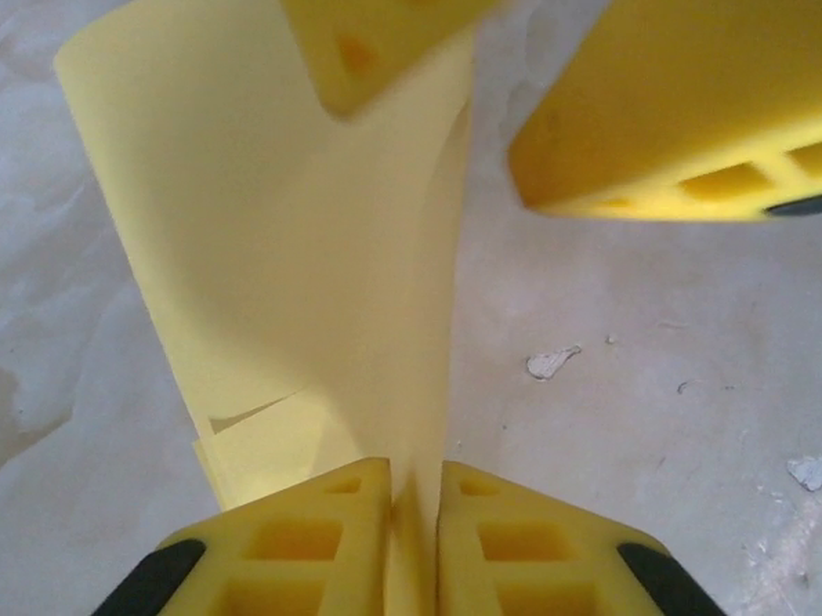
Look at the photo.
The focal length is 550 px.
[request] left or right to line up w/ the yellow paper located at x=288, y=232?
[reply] left
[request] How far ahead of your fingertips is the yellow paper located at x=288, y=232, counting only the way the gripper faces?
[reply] 51 mm
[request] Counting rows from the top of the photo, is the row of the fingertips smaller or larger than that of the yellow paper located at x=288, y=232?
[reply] larger
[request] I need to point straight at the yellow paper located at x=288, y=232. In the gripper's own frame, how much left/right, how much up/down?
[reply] left 29 mm / up 28 mm
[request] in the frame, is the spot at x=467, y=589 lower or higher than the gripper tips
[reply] lower
